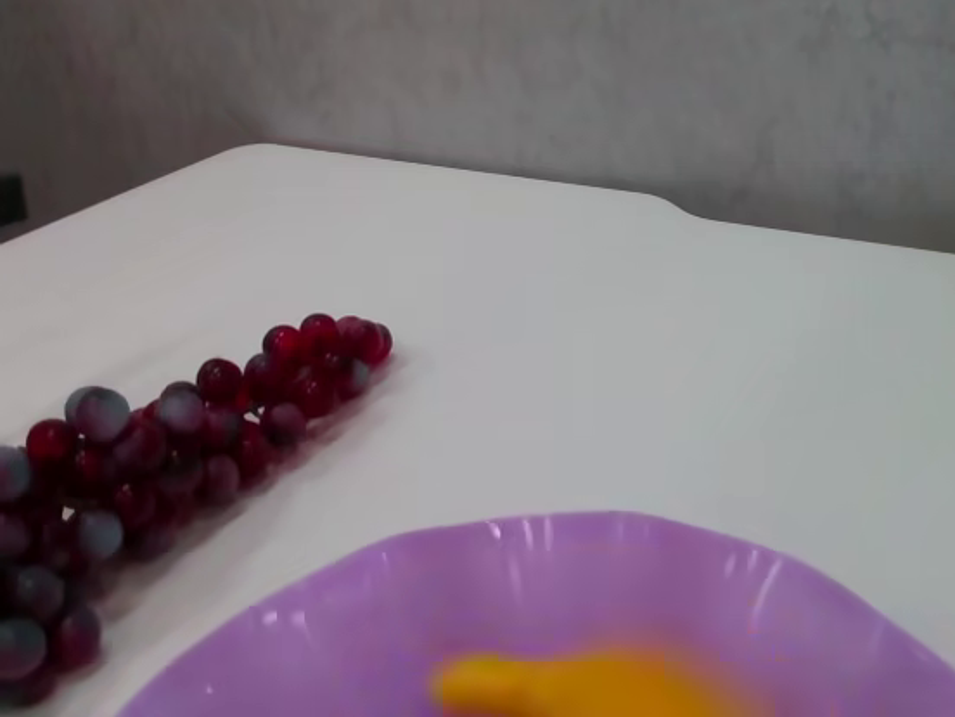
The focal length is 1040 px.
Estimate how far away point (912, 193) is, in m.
0.576
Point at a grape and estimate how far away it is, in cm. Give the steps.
Position in the image: (21, 638)
Opposite edges: (23, 619), (23, 676)
Apparent size = 676 - 619 = 57 px
Real size ≈ 1.8 cm
Depth = focal length * real size / apparent size = 1040 * 1.8 / 57 = 32.8 cm
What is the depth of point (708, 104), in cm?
62.6
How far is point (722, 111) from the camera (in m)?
0.622
